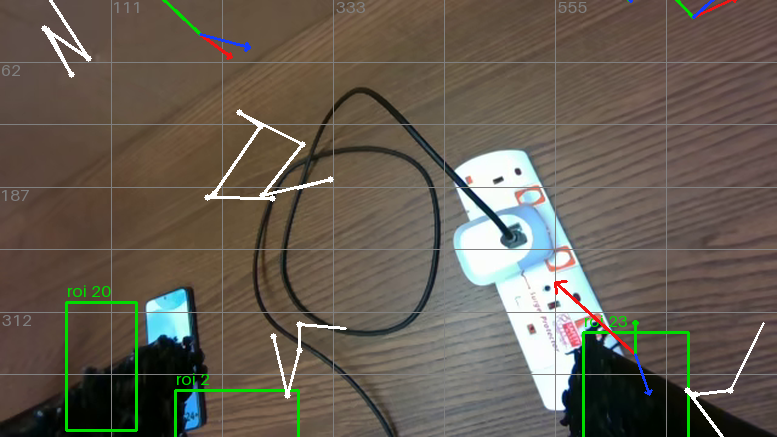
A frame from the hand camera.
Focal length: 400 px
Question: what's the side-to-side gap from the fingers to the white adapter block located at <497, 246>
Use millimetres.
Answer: 81 mm to the right

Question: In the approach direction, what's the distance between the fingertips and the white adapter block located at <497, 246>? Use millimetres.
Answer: 183 mm

